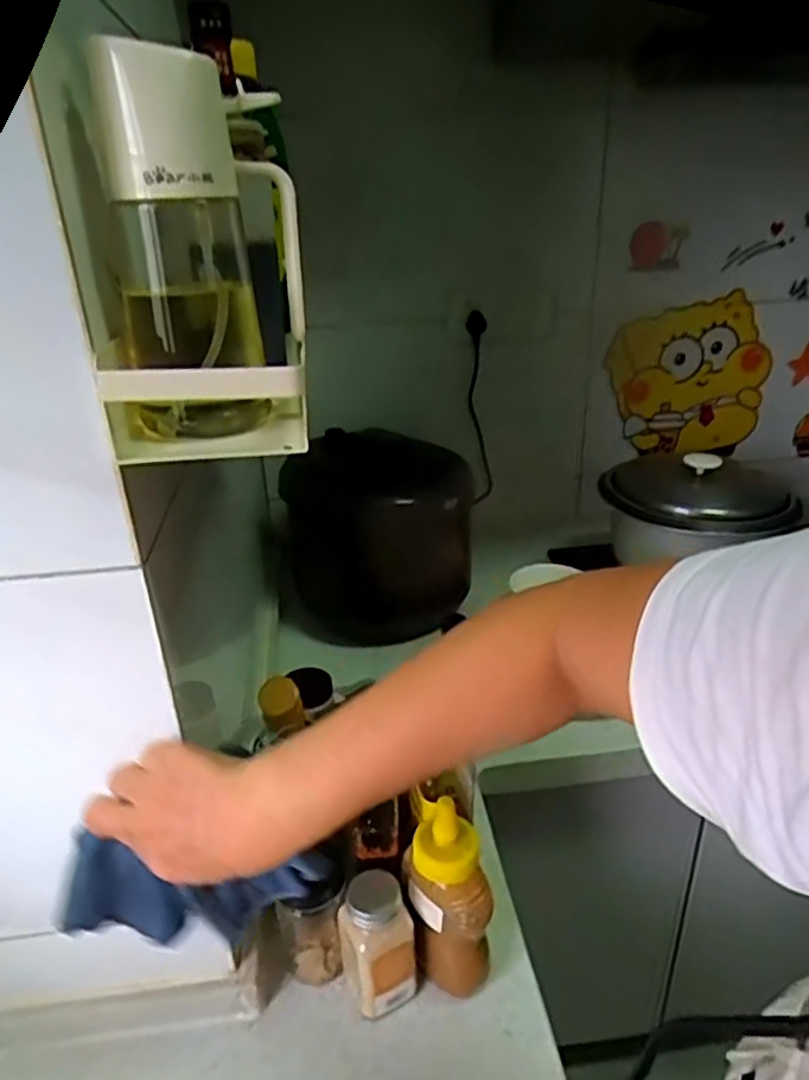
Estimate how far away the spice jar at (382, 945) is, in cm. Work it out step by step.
Edges: (366, 870), (385, 1015)
Real size ≈ 11.9 cm
Apparent size = √((385 - 366)² + (1015 - 870)²) = 146 px
Focal length ≈ 690 px
Depth = focal length × real size / apparent size = 690 × 11.9 / 146 = 56.2 cm
